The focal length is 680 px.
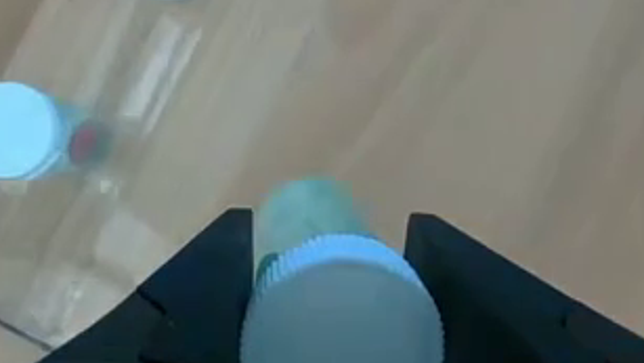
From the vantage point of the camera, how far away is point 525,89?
9.77 inches

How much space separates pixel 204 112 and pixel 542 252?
0.15m

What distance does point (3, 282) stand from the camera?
24.0 cm

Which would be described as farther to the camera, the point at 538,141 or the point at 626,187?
the point at 626,187

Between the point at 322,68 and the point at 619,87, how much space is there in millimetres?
135

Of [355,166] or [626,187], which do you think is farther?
[626,187]

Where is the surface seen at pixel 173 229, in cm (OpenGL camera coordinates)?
(-5.4, -1.7, -24.3)

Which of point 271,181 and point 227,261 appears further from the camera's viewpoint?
point 271,181

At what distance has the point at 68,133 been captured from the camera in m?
0.23

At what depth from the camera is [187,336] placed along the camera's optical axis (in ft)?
0.22

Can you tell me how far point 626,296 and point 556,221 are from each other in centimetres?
4.2

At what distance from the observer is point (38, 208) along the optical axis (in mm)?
240

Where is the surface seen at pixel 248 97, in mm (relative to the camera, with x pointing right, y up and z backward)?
(-27, 31, -244)

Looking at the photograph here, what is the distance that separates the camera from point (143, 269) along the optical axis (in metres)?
0.24

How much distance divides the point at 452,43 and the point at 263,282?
0.588ft

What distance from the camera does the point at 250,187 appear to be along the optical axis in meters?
0.24

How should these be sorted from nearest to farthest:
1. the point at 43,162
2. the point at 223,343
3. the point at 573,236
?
1. the point at 223,343
2. the point at 43,162
3. the point at 573,236

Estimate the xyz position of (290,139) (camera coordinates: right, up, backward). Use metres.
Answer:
(-0.012, 0.015, -0.245)

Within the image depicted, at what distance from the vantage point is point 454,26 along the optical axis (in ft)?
0.81

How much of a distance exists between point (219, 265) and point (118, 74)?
0.18 meters

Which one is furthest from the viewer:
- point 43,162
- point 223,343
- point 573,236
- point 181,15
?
point 573,236

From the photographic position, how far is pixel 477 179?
0.814 feet

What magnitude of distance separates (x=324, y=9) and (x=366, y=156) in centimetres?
5.5
